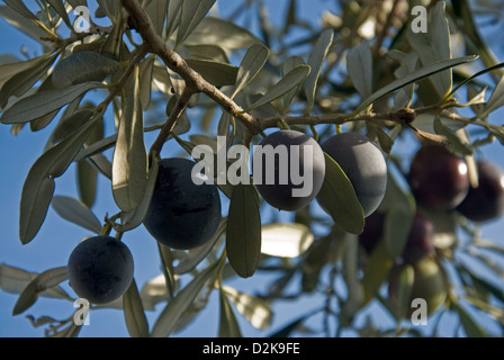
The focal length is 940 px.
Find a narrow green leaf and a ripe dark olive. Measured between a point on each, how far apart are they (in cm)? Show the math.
Narrow green leaf: pixel (131, 153), depth ≈ 23.6 cm
Ripe dark olive: pixel (182, 207), depth ≈ 25.4 cm
Gap in the image plane ≈ 1.8 cm
Depth gap = 25.4 - 23.6 = 1.8 cm
Straight-line distance = sqrt(gap in the image plane^2 + depth gap^2) = sqrt(1.8^2 + 1.8^2) = 2.5 cm
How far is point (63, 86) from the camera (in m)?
0.245
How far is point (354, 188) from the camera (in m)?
0.255
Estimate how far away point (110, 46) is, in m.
0.244
